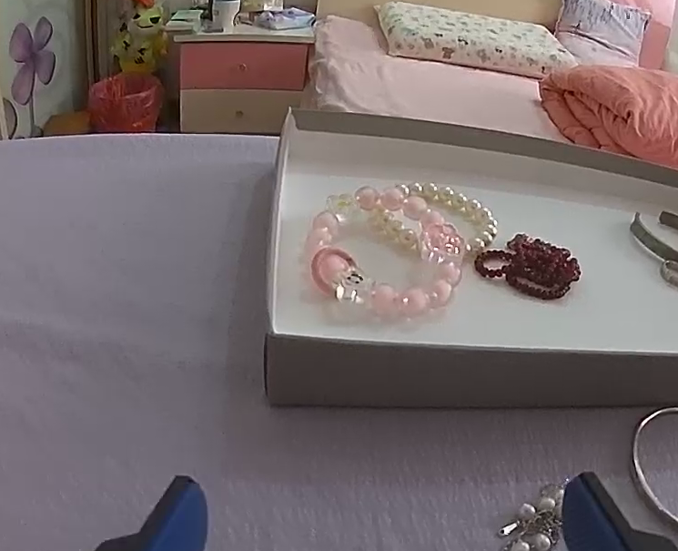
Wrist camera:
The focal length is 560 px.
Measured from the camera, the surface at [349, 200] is 294 mm away.
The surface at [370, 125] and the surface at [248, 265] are 138 mm apart.
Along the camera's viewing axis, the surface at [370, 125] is 349 mm out.
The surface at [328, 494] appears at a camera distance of 171 mm.
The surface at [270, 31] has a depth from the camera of 1762 mm.
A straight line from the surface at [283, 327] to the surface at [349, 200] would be 94 mm long.
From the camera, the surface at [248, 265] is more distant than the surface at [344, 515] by 100 mm.
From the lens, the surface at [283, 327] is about 228 mm away.
